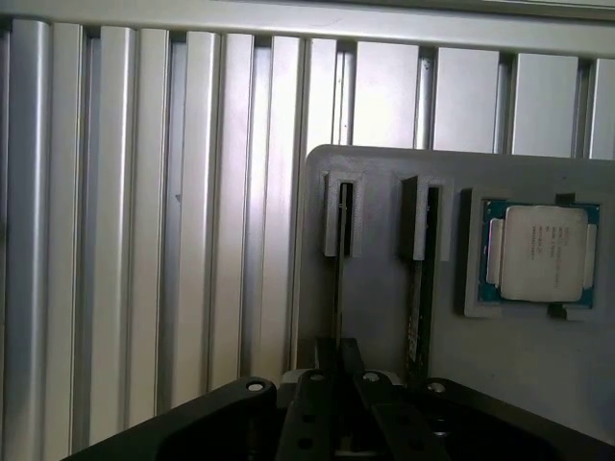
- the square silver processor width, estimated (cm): 3.9
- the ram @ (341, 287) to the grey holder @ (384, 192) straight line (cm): 4.8
